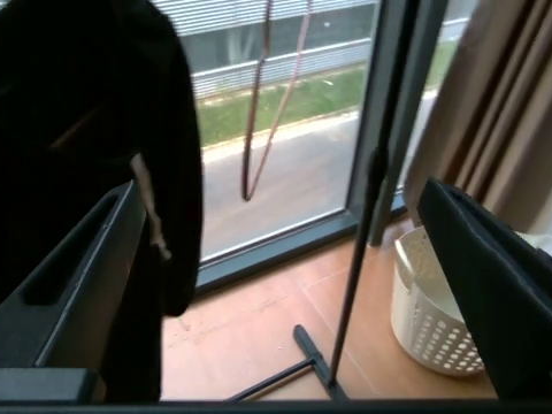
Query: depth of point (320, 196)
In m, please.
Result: 1.470 meters
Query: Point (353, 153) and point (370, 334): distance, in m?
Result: 0.627 meters
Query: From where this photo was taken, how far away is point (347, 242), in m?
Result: 1.472 meters
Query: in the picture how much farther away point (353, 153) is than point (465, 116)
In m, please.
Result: 0.246 meters
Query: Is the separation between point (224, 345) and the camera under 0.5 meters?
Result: no
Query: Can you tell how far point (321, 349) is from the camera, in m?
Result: 1.147 meters
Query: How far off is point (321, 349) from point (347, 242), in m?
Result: 0.461 meters
